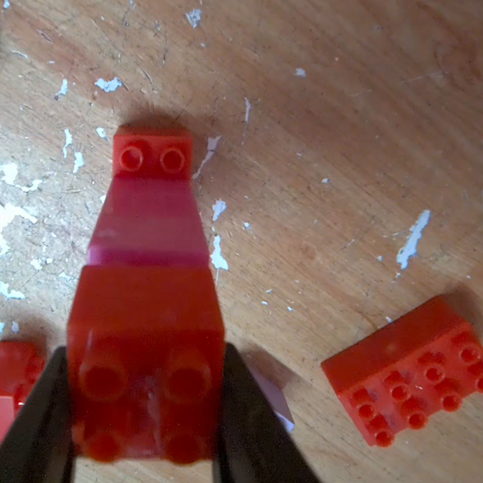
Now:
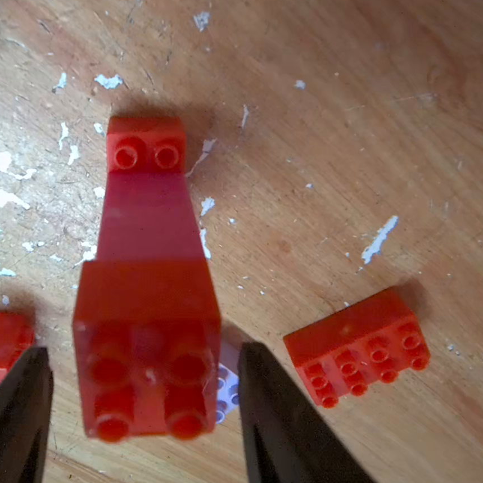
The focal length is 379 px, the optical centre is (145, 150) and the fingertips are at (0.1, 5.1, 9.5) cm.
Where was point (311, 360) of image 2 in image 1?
[354, 385]
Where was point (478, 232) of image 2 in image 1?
out of view
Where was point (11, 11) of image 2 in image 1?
[14, 24]
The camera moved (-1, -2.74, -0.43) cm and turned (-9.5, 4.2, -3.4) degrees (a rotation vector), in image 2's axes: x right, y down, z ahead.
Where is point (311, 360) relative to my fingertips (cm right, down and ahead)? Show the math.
Same point in image 1: (354, 385)
Lens distortion: small
Without the rotation = (354, 385) rotated by (9.5, -4.2, 3.4) degrees = (293, 309)
Disparity in y = 309 − 360 = -51 px
Pixels from centre = 309 − 150 = 159 px
Depth = (focal length × move down − pixels from centre × move ahead) / disparity = (379 × (-2.74) − 159 × (-0.43)) / (-51) = (-1038.46 − (-68.37)) / (-51) = -970.09 / (-51) = 19.0 cm
Right of the camera ≈ 8.4 cm
Down from the camera ≈ 9.8 cm
Offset = (right, down, depth) − fingertips = (8.4, 9.8, 19.0) − (0.1, 5.1, 9.5) = (8.3, 4.7, 9.5) cm
Would closing now pinch that exact spot? no
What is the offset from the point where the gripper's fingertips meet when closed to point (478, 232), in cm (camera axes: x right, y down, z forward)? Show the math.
Same point in image 1: out of view, so can't triangulate
Depth ≈ 19.3 cm
Right of the camera ≈ 17.0 cm
Down from the camera ≈ 3.9 cm
Offset = (right, down, depth) − fingertips = (17.0, 3.9, 19.3) − (0.1, 5.1, 9.5) = (16.9, -1.2, 9.8) cm
Would closing now pinch that exact spot? no
